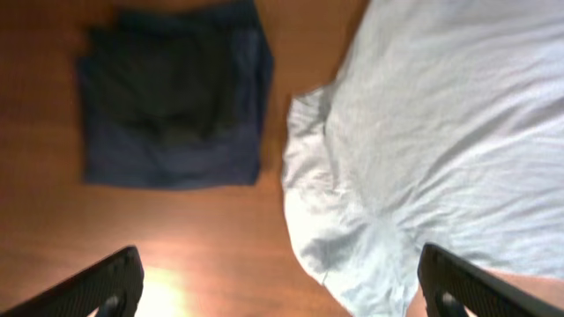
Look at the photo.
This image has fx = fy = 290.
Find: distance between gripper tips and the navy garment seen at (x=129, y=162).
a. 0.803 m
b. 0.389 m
b.
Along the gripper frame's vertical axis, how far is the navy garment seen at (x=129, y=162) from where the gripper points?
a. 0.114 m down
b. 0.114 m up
a.
